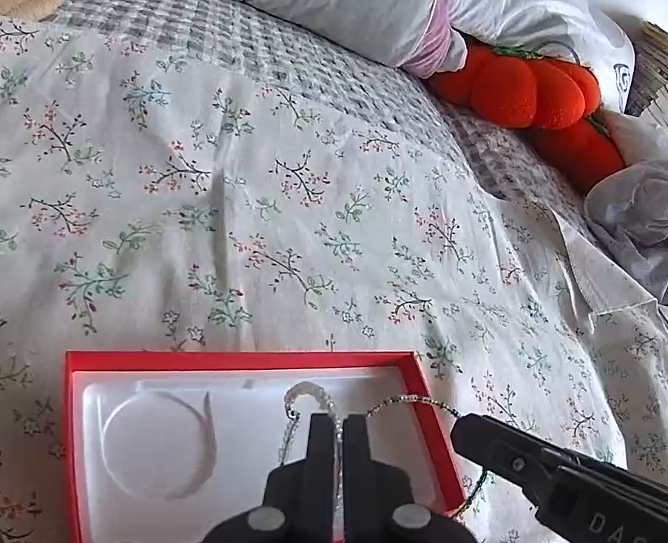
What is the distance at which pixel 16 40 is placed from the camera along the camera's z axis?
0.29 m

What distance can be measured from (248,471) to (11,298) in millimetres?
163

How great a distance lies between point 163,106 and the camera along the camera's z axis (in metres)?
0.35

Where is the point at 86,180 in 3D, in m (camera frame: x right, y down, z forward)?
(-0.187, -0.073, 0.306)

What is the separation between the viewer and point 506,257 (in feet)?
1.65

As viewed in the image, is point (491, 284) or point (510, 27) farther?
point (510, 27)

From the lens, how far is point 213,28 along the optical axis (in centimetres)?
46.6

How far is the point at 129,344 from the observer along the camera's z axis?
22.8 cm

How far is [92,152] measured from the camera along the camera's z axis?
0.32m

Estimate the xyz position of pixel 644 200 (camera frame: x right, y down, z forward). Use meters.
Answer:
(0.509, -0.129, 0.618)

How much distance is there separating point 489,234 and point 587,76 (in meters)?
0.54

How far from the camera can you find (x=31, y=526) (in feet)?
0.48

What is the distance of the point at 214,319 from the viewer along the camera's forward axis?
0.861ft

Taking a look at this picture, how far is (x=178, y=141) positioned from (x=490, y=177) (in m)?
0.47

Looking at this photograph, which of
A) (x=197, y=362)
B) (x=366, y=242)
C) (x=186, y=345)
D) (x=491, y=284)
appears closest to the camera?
(x=197, y=362)

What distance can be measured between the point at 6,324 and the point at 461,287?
1.292 feet

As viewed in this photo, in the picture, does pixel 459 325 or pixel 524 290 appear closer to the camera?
pixel 459 325

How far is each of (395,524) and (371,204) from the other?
0.38 metres

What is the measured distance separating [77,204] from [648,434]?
0.61 m

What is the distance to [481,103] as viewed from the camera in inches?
29.53

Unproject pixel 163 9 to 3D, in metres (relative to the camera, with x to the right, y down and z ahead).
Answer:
(-0.198, -0.314, 0.448)

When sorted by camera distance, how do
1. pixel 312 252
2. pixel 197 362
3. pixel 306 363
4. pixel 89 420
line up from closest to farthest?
pixel 89 420
pixel 197 362
pixel 306 363
pixel 312 252

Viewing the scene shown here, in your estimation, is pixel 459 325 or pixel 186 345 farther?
pixel 459 325
